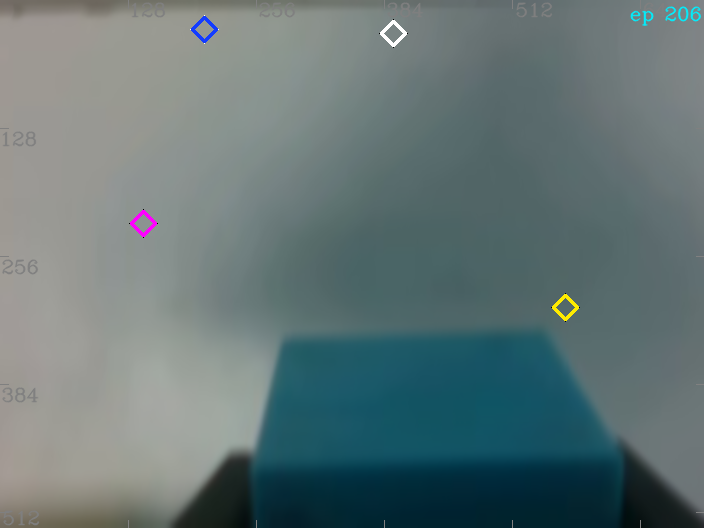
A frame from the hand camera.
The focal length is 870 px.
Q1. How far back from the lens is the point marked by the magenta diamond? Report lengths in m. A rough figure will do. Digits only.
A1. 0.20

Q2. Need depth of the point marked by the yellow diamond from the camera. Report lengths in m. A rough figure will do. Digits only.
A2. 0.20

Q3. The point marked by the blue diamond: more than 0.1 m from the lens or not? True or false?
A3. True

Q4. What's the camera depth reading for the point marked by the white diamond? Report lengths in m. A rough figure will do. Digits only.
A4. 0.20

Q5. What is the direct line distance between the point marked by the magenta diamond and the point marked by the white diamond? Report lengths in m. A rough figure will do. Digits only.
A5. 0.07

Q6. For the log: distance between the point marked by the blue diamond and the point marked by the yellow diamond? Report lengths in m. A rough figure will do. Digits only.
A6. 0.10

